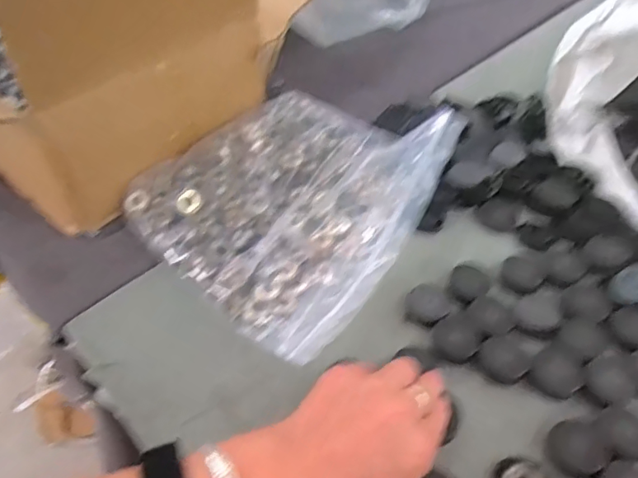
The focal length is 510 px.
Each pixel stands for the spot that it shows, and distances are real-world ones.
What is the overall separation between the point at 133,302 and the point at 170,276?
0.036m

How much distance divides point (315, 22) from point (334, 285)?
431mm

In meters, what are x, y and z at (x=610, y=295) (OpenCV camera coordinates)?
(0.227, 0.044, 0.399)

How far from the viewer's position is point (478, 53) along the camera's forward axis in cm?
67.0

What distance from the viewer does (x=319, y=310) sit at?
1.232 ft

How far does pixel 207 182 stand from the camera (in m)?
0.459

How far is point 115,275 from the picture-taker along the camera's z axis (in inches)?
17.00

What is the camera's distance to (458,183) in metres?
0.478

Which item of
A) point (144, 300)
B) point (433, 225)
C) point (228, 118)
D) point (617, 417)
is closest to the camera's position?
point (617, 417)

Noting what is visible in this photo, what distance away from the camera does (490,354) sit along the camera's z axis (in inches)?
14.34

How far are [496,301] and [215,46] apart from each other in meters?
0.329

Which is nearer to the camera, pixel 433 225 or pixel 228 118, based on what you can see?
pixel 433 225

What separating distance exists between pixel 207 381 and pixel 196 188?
17.6 centimetres

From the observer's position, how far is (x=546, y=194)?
1.505 ft

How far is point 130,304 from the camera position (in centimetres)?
41.2

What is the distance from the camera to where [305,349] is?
1.159 feet

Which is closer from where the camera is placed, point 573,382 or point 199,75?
point 573,382

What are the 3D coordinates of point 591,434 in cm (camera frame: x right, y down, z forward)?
(17.3, 12.4, 32.4)

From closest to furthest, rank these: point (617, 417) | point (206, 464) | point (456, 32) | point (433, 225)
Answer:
point (206, 464) < point (617, 417) < point (433, 225) < point (456, 32)

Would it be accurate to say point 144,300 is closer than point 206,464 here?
No

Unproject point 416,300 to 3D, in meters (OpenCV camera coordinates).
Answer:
(0.075, 0.047, 0.394)

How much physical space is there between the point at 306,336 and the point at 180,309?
0.352 feet

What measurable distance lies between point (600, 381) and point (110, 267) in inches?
15.19
